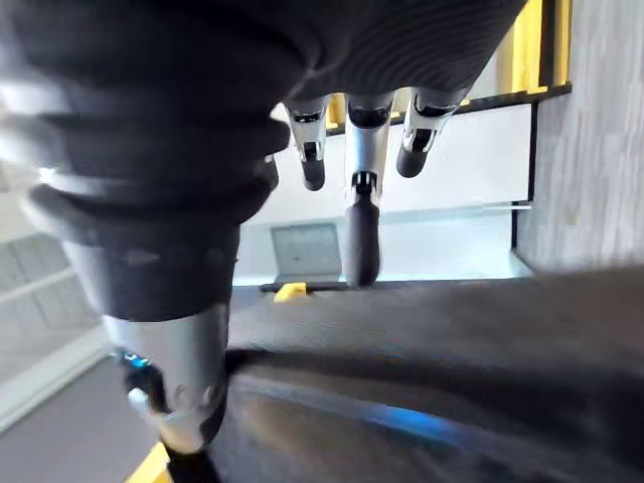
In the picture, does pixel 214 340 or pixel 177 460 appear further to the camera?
pixel 177 460

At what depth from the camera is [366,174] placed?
13.5 centimetres

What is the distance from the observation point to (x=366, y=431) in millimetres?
75

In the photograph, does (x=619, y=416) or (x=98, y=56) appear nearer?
(x=98, y=56)

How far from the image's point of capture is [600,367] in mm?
67

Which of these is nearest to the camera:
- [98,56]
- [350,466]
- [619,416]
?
[98,56]

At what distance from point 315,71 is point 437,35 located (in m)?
0.023

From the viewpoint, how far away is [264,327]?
100mm

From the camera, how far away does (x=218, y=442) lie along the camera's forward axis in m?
0.093

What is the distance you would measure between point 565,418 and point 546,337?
19 mm

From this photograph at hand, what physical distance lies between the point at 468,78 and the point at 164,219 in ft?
0.262

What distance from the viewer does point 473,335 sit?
0.080 meters

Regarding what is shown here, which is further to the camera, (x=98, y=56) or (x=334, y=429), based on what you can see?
(x=334, y=429)

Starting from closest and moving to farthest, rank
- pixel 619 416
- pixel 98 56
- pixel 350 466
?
pixel 98 56 < pixel 619 416 < pixel 350 466

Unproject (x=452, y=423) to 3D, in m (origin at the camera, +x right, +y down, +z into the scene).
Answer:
(0.030, 0.037, 0.066)

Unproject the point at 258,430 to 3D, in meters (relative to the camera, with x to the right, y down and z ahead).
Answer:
(-0.016, 0.050, 0.085)

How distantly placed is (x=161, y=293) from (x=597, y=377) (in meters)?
0.094

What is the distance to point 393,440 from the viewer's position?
7.3 cm

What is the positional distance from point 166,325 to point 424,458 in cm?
6.6

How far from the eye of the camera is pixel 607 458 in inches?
2.28

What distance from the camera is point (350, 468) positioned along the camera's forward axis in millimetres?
80

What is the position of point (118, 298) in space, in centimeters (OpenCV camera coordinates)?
(-3.9, 0.9, 6.1)

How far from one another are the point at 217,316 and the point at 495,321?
0.073 meters
